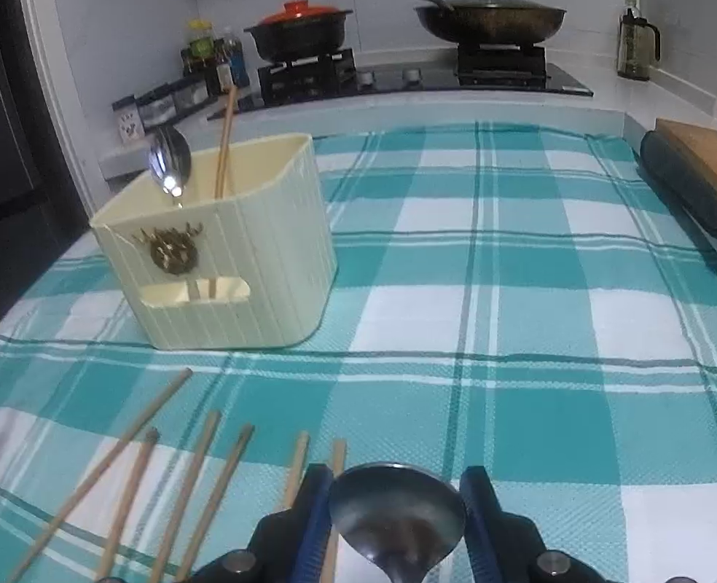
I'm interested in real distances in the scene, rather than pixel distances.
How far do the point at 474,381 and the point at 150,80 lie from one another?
1125 millimetres

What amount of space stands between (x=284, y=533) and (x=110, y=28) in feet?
3.80

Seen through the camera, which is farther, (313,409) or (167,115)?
(167,115)

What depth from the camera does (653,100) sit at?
2.242 ft

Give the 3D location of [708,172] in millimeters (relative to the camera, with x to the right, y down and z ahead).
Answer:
(347, -138, 342)

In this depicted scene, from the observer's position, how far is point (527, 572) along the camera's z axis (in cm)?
7.1

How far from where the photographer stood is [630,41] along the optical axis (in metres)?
0.85

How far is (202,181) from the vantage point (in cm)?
38.1

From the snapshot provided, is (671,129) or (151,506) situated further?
(671,129)

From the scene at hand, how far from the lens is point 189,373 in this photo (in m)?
0.32

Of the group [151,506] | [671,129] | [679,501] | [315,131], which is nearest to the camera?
[679,501]

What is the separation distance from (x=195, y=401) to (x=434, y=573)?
0.20m

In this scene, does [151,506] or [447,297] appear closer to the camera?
[151,506]

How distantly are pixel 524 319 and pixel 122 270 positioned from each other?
0.997 ft

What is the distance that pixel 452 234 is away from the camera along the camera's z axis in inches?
16.89

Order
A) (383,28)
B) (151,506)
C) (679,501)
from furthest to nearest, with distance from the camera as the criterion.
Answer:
(383,28) → (151,506) → (679,501)

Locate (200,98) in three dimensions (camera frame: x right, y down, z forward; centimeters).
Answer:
(-42.0, -52.1, 105.6)

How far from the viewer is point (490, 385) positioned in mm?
270

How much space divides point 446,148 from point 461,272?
12.99 inches

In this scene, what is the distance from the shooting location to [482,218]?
1.469 feet

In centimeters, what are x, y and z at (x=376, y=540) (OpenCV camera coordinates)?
(0.4, 6.6, 10.6)

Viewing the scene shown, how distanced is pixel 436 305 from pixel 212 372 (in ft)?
0.59

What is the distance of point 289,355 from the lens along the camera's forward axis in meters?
0.32
